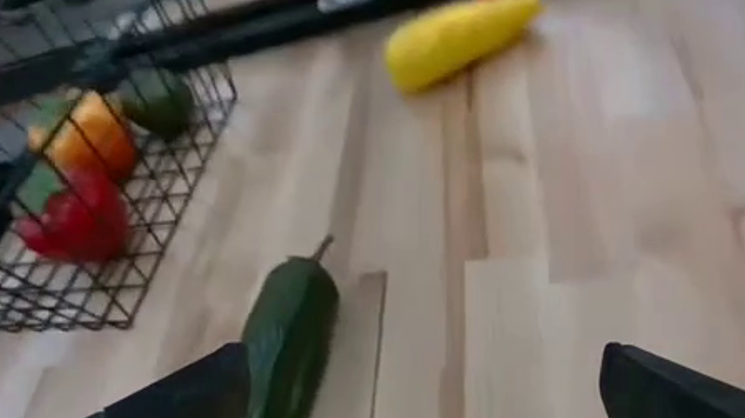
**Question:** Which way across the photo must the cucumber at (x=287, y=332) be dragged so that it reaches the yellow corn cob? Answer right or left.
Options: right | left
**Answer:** right

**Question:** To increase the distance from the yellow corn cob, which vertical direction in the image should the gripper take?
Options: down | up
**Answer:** down

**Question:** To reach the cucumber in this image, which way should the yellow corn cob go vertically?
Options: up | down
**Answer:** down

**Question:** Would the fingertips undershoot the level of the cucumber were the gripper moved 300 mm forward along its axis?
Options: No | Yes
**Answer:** No

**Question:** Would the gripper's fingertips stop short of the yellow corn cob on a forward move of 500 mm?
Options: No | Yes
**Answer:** No

